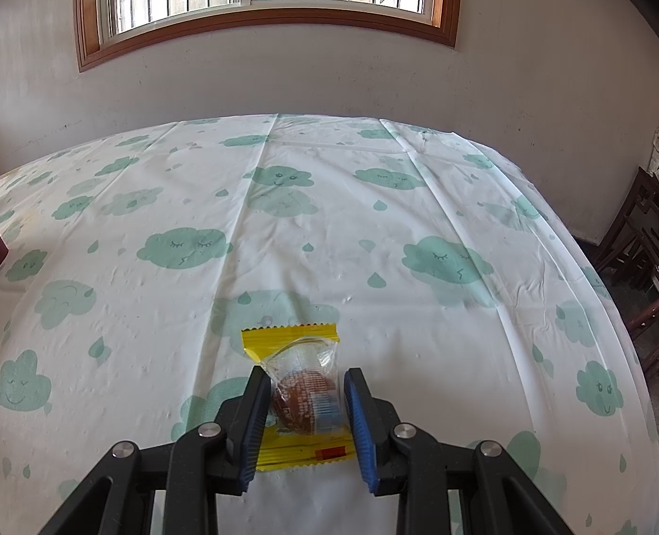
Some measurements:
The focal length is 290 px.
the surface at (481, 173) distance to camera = 13 inches
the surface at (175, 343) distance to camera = 5 inches
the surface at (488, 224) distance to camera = 10 inches
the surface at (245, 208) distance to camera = 9 inches
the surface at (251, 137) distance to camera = 14 inches
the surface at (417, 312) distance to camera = 6 inches
